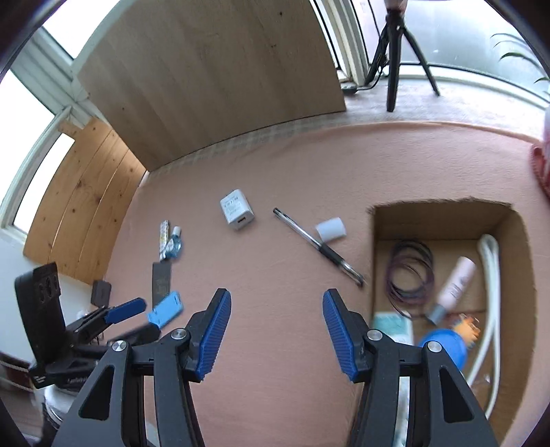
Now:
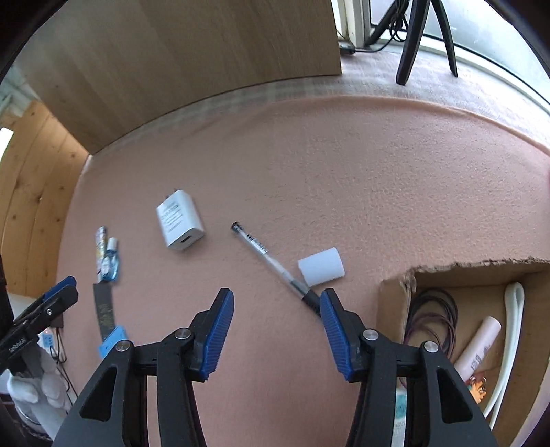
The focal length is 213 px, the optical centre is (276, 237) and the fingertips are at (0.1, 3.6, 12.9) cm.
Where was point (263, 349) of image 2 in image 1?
[292, 289]
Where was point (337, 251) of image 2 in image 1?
[340, 220]
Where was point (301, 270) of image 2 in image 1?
[318, 232]
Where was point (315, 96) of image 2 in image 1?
[327, 128]
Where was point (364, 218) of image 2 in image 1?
[358, 200]
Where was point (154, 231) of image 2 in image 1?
[216, 216]
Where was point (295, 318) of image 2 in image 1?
[315, 264]
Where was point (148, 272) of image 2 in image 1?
[208, 247]
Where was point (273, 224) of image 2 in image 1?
[300, 208]
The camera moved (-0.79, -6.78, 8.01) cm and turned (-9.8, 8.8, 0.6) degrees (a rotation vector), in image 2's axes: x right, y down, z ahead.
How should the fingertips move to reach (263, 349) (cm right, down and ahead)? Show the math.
Match in image 1: (292, 289)
Lens distortion: too large to triangulate
Depth ≈ 14.5 cm
Right of the camera ≈ -1.0 cm
Down from the camera ≈ 8.5 cm
Offset = (right, down, depth) − fingertips = (-1.0, 8.5, 14.5) − (0.1, 3.6, 12.9) = (-1.1, 4.9, 1.6) cm
Is that point where the fingertips would close? no
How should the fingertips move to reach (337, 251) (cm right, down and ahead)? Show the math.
Match in image 1: (340, 220)
Lens distortion: small
With the camera's turn undone = (340, 220) rotated by (9.8, -8.8, -0.6) degrees = (307, 183)
Shift in y = 183 − 251 = -68 px
Pixels from centre = 183 − 237 = -54 px
Depth = (focal length × move down − pixels from centre × move ahead) / shift = (213 × (-6.78) − (-54) × 8.01) / (-68) = (-1444.14 − (-432.54)) / (-68) = -1011.6 / (-68) = 14.9 cm
Right of the camera = (x − centre x) × depth / focal length = (337 − 276) × 14.9 / 213 = 4.3 cm
Down from the camera = (y − centre y) × depth / focal length = (251 − 237) × 14.9 / 213 = 1.0 cm
Offset = (right, down, depth) − fingertips = (4.3, 1.0, 14.9) − (0.1, 3.6, 12.9) = (4.2, -2.6, 2.0) cm
Is that point where the fingertips would close? no
